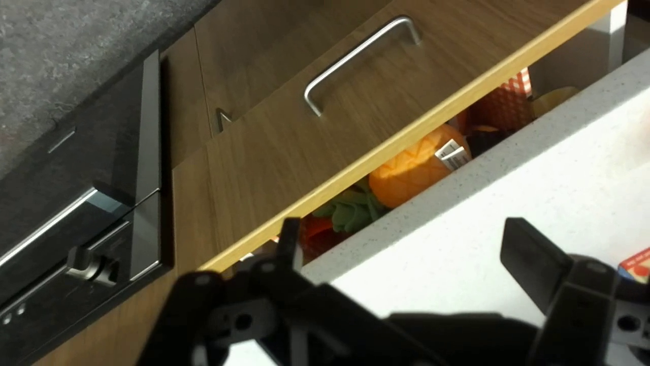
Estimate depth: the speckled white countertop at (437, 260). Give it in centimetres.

~32.8 centimetres

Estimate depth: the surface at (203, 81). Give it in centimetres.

~66.9 centimetres

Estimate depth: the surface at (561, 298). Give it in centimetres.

~9.3 centimetres

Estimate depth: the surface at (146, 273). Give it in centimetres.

~43.3 centimetres

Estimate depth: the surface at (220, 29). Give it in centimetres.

~75.1 centimetres

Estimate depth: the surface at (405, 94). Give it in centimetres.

~28.1 centimetres

